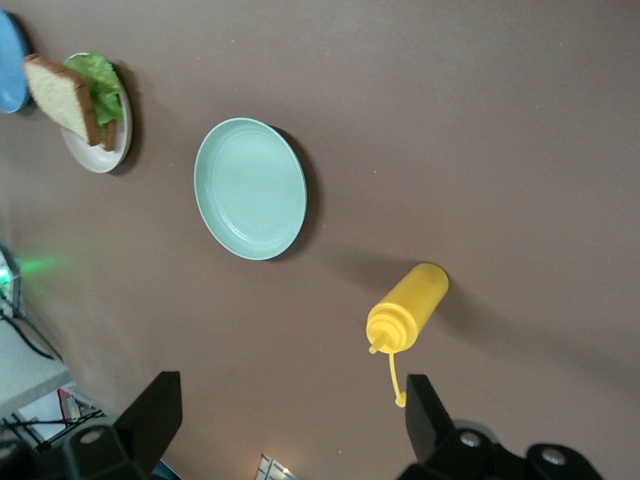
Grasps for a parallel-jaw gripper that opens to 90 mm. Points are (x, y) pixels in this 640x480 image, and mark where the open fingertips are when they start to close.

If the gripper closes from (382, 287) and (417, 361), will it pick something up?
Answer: Yes

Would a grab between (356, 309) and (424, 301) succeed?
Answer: No

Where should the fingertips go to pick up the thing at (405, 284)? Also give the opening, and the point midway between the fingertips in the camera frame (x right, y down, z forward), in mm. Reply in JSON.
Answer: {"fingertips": [[364, 336], [432, 330]], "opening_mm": 68, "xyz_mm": [68, 84, 352]}

